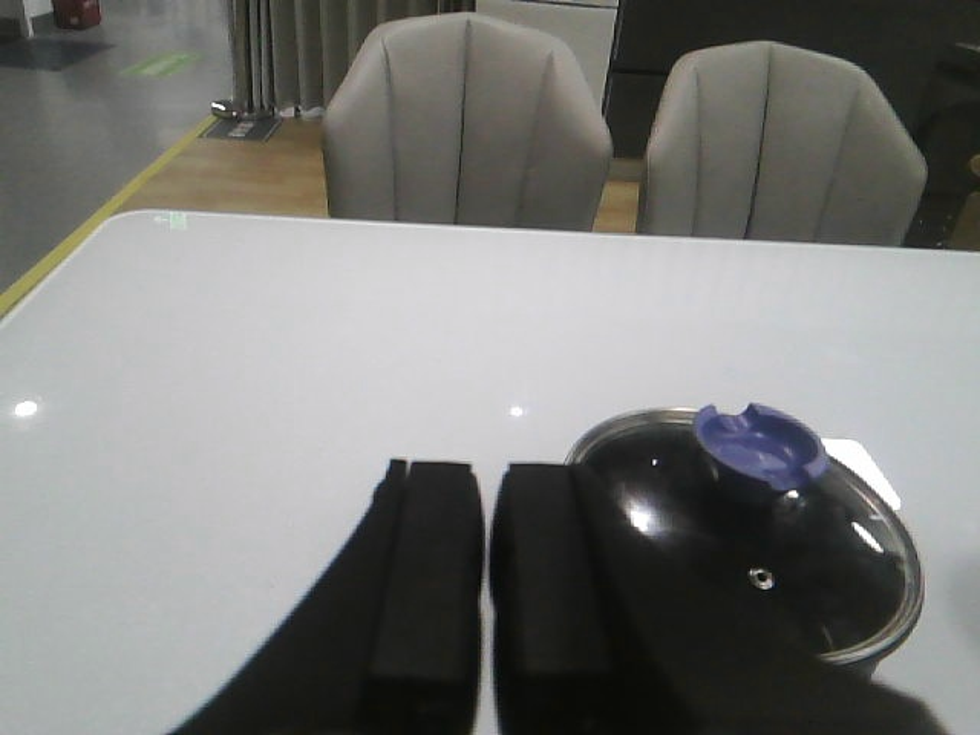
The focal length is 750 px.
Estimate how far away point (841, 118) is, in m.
1.307
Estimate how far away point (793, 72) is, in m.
1.320
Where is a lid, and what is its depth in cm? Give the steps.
Position in the image: (821, 558)
Edge pixels: (633, 413), (913, 622)
Apparent size = √((913 − 633)² + (622 − 413)²) = 349 px
Physical size ≈ 17.0 cm
Distance from the camera = focal length × physical size / apparent size = 750 × 17.0 / 349 = 36.5 cm
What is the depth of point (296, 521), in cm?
46.7
